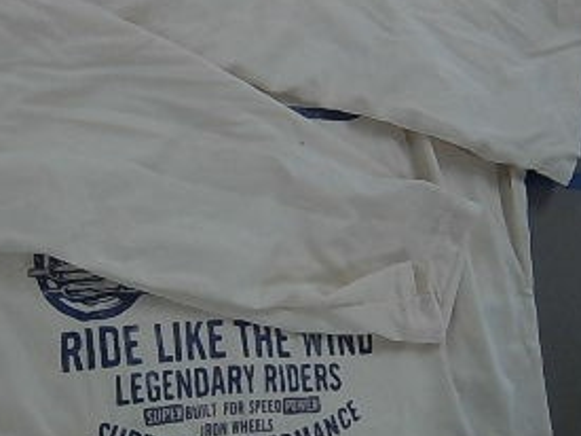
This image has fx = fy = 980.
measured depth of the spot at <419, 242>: 19.5in
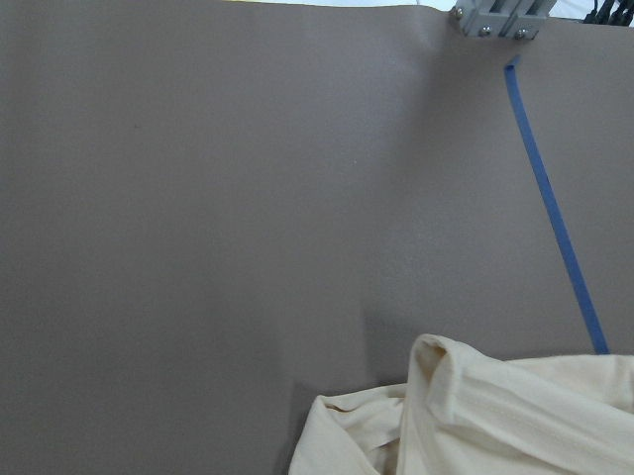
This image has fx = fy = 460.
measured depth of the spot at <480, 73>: 14.3in
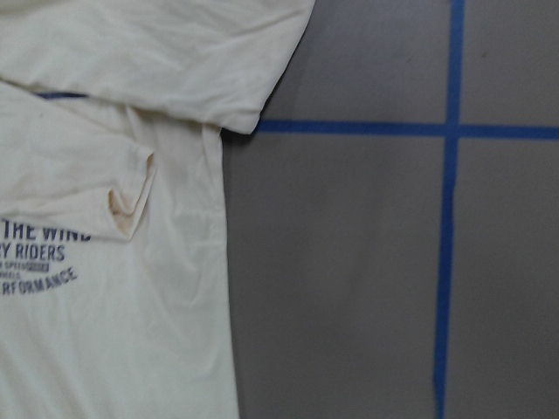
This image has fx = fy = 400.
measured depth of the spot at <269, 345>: 12.4in
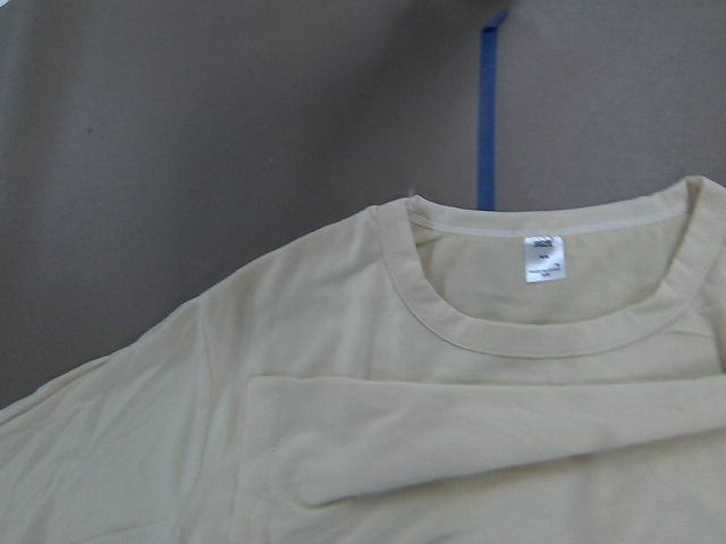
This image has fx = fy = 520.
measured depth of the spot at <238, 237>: 13.1in
